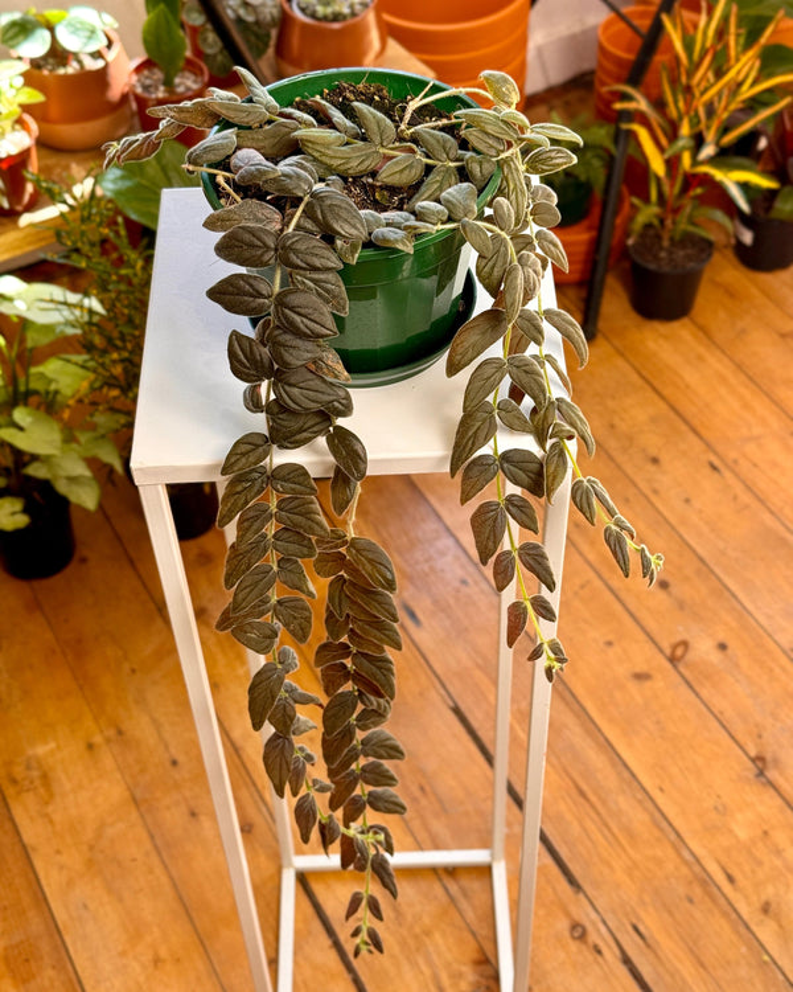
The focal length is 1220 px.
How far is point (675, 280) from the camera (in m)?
2.273
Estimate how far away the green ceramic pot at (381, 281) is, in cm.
91.9
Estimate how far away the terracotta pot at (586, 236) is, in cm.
233.8
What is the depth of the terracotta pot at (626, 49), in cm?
242.0
